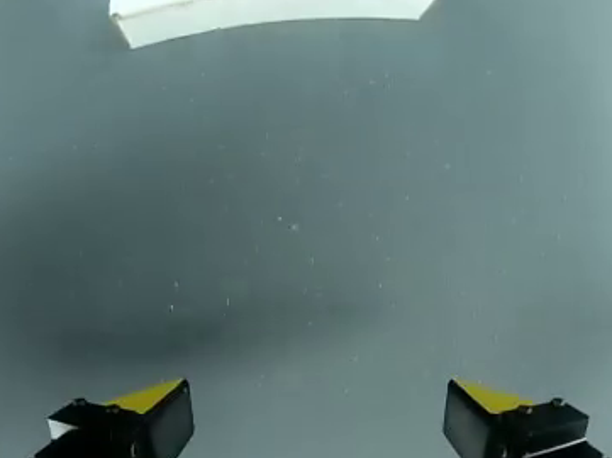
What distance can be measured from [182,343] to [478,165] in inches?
8.70

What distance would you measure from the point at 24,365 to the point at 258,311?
0.171 m

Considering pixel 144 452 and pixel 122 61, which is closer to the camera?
pixel 144 452

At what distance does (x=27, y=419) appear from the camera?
0.167m

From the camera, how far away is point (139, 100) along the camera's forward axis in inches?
7.59

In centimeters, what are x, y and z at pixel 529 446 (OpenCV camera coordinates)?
(4.8, 4.6, 5.5)

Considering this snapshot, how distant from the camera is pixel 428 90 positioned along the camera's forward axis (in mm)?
219

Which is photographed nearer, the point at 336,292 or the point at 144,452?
the point at 144,452

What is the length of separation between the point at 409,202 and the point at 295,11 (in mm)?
143

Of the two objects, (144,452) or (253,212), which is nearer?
(144,452)

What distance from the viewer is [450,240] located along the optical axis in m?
0.216

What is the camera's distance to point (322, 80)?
20.9cm

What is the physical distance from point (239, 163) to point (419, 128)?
0.376 feet

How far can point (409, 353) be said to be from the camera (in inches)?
8.20

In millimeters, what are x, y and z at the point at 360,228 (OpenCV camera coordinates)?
(32, -1, 208)

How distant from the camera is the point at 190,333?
0.191 meters

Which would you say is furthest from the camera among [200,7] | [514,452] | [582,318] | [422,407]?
[582,318]

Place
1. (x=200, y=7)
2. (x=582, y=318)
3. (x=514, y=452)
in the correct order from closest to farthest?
(x=514, y=452) < (x=200, y=7) < (x=582, y=318)

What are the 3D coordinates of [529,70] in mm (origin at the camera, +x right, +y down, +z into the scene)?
(183, -138, 235)

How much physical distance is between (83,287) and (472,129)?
0.271 m

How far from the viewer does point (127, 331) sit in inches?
7.30

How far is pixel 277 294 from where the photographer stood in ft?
0.654

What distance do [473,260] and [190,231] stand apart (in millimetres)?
178
